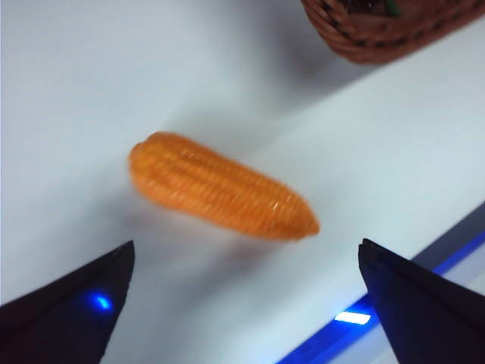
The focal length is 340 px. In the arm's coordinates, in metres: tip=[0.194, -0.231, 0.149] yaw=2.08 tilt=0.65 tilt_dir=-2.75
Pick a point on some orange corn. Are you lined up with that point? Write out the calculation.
Orange corn: at (187, 178)
Where the gripper would land if lowered straight down: (234, 267)
Gap right in the image ≈ -0.032 m
Gap up in the image ≈ 0.051 m
Image right, in the arm's axes = (cos(yaw), sin(yaw)) = (cos(2.08), sin(2.08)) = (-0.487, 0.873)
Image up, in the arm's axes = (-sin(yaw), cos(yaw)) = (-0.873, -0.487)
Move = gap right × image right + gap up × image up = -0.032 × (-0.487, 0.873) + 0.051 × (-0.873, -0.487) = (-0.029, -0.053) m
Target = tip + move = (0.194, -0.231) + (-0.029, -0.053) = (0.165, -0.284) m
Distance to move = √((-0.029)² + (-0.053)²) = 0.060 m
Lined up (within 0.02 m)? 0.060 ≥ 0.02, so no
